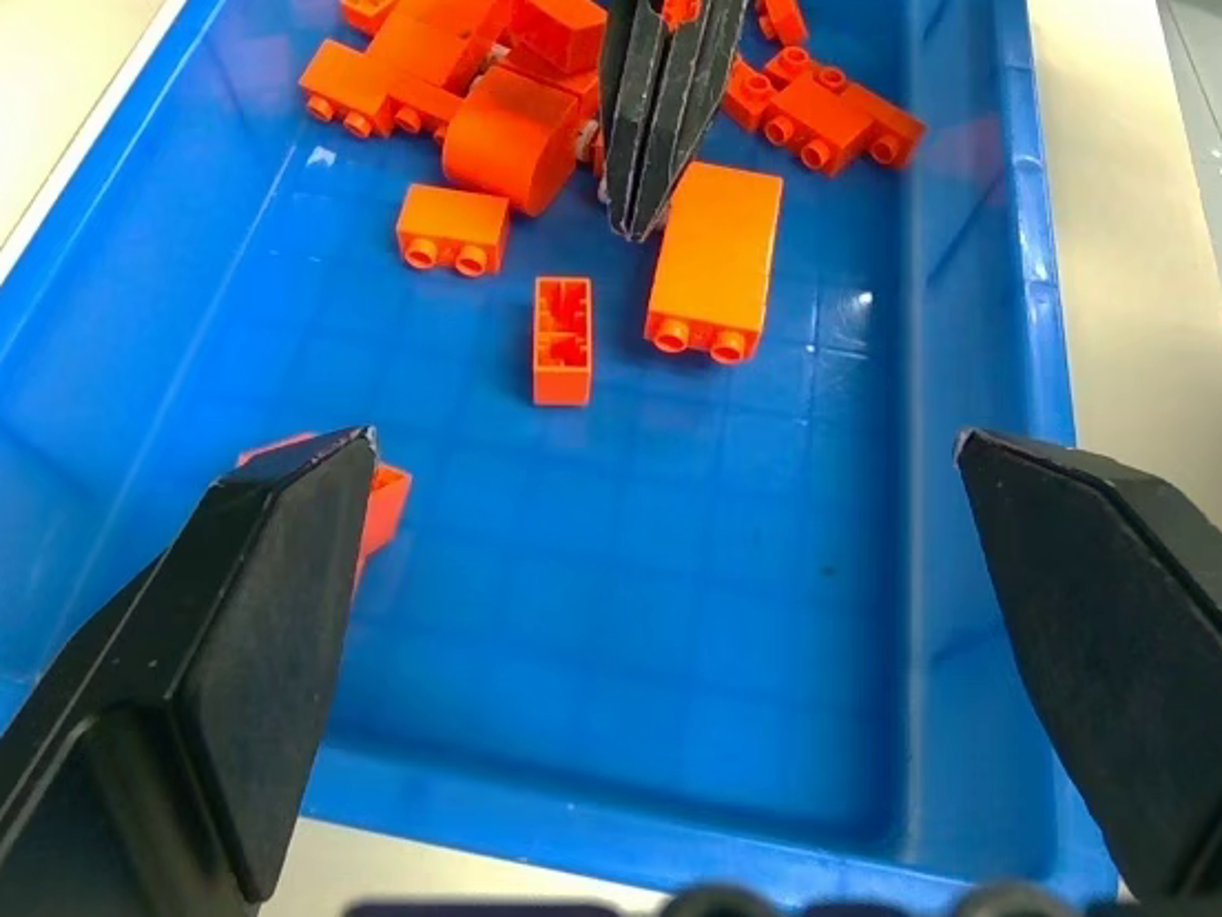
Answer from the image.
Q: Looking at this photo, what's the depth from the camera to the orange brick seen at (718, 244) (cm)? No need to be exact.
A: About 23 cm.
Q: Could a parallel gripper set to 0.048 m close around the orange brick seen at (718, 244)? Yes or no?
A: Yes.
